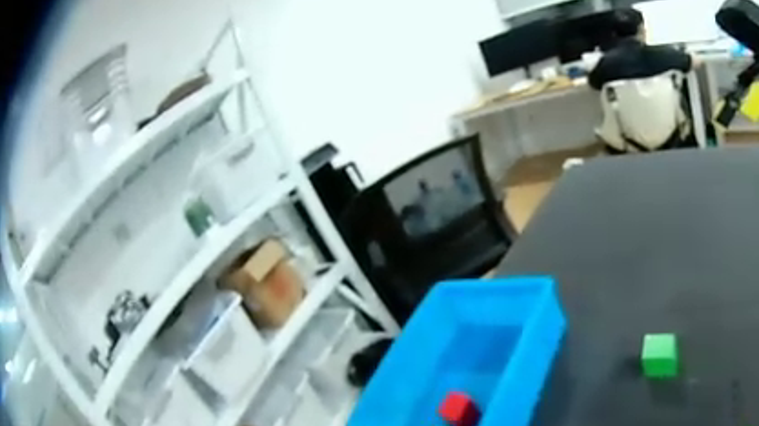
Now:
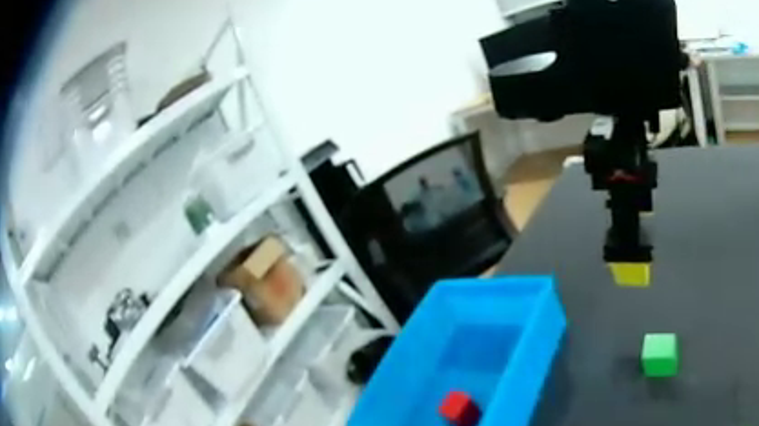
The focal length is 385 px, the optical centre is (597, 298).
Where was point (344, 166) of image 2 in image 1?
[344, 169]
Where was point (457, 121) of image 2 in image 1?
[457, 123]
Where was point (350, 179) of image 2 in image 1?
[350, 181]
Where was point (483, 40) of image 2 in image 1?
[482, 43]
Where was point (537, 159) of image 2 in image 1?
[537, 161]
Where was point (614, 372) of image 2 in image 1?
[614, 373]
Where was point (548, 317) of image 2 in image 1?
[548, 318]
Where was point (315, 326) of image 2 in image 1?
[316, 329]
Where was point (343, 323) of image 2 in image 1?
[343, 325]
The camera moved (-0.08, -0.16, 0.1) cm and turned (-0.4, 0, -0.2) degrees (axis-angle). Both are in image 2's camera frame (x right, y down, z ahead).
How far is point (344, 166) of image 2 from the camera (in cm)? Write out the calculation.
In image 1: (344, 169)
Lens distortion: too large to triangulate
Depth ~ 142.9 cm
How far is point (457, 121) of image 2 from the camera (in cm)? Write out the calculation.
In image 1: (457, 123)
Lens distortion: too large to triangulate
Depth ~ 242.2 cm
